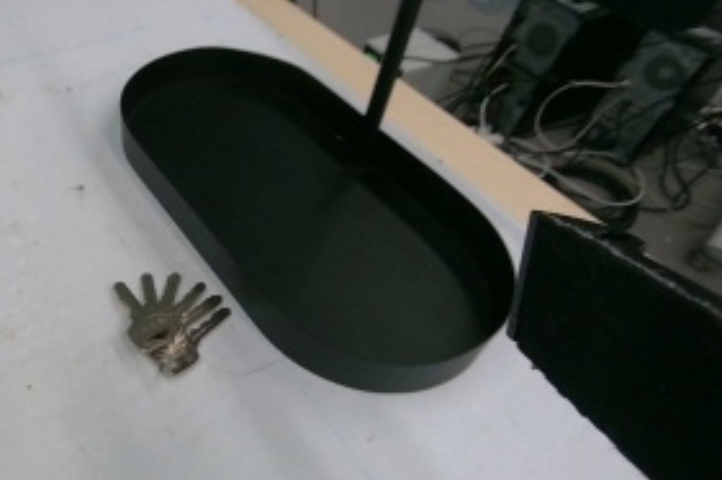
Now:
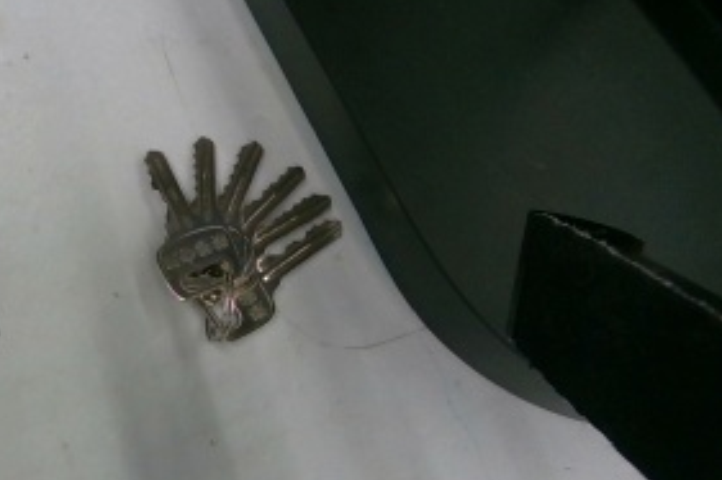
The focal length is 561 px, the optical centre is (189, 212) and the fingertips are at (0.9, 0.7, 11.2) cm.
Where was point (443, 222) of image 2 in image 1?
[286, 302]
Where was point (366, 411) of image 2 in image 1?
[259, 405]
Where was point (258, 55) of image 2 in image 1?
[171, 230]
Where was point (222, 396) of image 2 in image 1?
[174, 407]
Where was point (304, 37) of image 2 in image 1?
[194, 213]
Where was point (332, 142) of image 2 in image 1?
[219, 269]
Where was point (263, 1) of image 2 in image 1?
[171, 201]
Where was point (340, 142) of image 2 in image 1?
[224, 268]
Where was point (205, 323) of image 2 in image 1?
[159, 367]
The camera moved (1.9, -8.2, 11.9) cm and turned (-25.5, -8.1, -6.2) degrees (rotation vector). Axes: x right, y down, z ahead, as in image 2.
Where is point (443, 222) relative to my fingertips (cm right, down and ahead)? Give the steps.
Same point in image 1: (286, 302)
Lens distortion: small
With the camera's turn undone = (286, 302) rotated by (25.5, 8.1, 6.2) degrees = (378, 61)
Parallax in y = 61 - 222 = -161 px
Pixels from centre = 61 - 212 = -151 px
Depth = (focal length · move down - pixels from centre · move ahead) / parallax = (561 · (-8.2) - (-151) · 11.9) / (-161) = (-4600.2 - (-1796.9)) / (-161) = -2803.3 / (-161) = 17.4 cm
Right of the camera = (x - centre x) · depth / focal length = (443 - 189) · 17.4 / 561 = 7.9 cm
Down from the camera = (y - centre y) · depth / focal length = (222 - 212) · 17.4 / 561 = 0.3 cm
From the fingertips = (right, down, depth) - fingertips = (7.9, 0.3, 17.4) - (0.9, 0.7, 11.2) = (7.0, -0.4, 6.2) cm
Is that point where the fingertips would close? no
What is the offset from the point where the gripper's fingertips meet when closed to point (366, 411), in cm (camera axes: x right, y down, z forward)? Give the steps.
Same point in image 1: (259, 405)
Lens distortion: small
With the camera's turn undone = (259, 405) rotated by (25.5, 8.1, 6.2) degrees = (329, 160)
Parallax in y = 160 - 411 = -251 px
Pixels from centre = 160 - 212 = -52 px
Depth = (focal length · move down - pixels from centre · move ahead) / parallax = (561 · (-8.2) - (-52) · 11.9) / (-251) = (-4600.2 - (-618.8)) / (-251) = -3981.4 / (-251) = 15.9 cm
Right of the camera = (x - centre x) · depth / focal length = (366 - 189) · 15.9 / 561 = 5.0 cm
Down from the camera = (y - centre y) · depth / focal length = (411 - 212) · 15.9 / 561 = 5.6 cm
From the fingertips = (right, down, depth) - fingertips = (5.0, 5.6, 15.9) - (0.9, 0.7, 11.2) = (4.1, 4.9, 4.7) cm
Is that point where the fingertips would close? no
